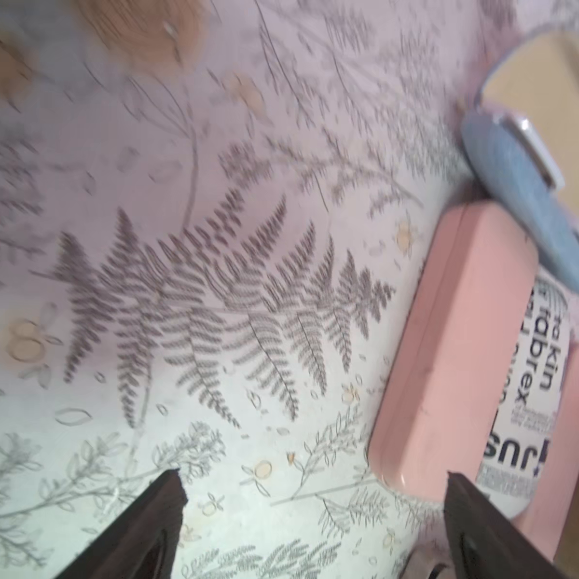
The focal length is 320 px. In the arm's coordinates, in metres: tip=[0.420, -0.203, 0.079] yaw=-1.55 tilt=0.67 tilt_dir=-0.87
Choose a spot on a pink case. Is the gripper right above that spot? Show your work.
Pink case: at (431, 433)
Going straight down, the gripper lands at: (249, 406)
Error right in the image ≈ 0.087 m
Error up in the image ≈ -0.021 m
Image right, in the arm's axes = (cos(yaw), sin(yaw)) = (cos(-1.55), sin(-1.55)) = (0.021, -1.000)
Image up, in the arm's axes = (-sin(yaw), cos(yaw)) = (1.000, 0.021)
Move = error right × image right + error up × image up = 0.087 × (0.021, -1.000) + (-0.021) × (1.000, 0.021) = (-0.019, -0.087) m
New position = tip + move = (0.420, -0.203) + (-0.019, -0.087) = (0.401, -0.290) m
Length of the move = √((-0.019)² + (-0.087)²) = 0.089 m
Lined up (within 0.02 m)? 0.089 ≥ 0.02, so no
